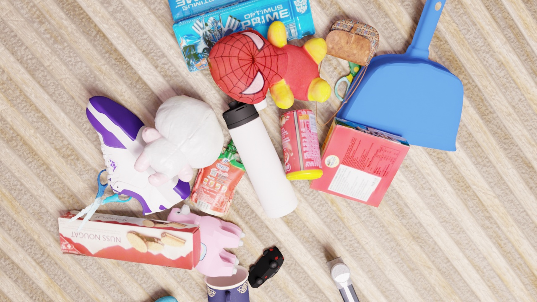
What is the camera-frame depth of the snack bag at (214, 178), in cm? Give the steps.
Edges: (231, 139), (200, 210)
Real size across the line of sight ≈ 15.0 cm
Apparent size = sqrt((231 - 200)^2 + (210 - 139)^2) = 77 px
Focal length ≈ 380 px
Distance = focal length * real size / apparent size = 380 * 15.0 / 77 = 74.0 cm
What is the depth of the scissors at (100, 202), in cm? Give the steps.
Edges: (78, 231), (117, 193)
Real size across the line of sight ≈ 10.0 cm
Apparent size = sqrt((117 - 78)^2 + (231 - 193)^2) = 54 px
Distance = focal length * real size / apparent size = 380 * 10.0 / 54 = 70.4 cm
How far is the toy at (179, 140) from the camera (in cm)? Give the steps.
Edges: (183, 95), (183, 181)
Real size across the line of sight ≈ 15.1 cm
Apparent size = 181 - 95 = 86 px
Distance = focal length * real size / apparent size = 380 * 15.1 / 86 = 66.7 cm
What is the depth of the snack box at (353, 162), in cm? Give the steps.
Edges: (321, 148), (396, 172)
Real size across the line of sight ≈ 14.9 cm
Apparent size = sqrt((396 - 321)^2 + (172 - 148)^2) = 79 px
Distance = focal length * real size / apparent size = 380 * 14.9 / 79 = 71.7 cm
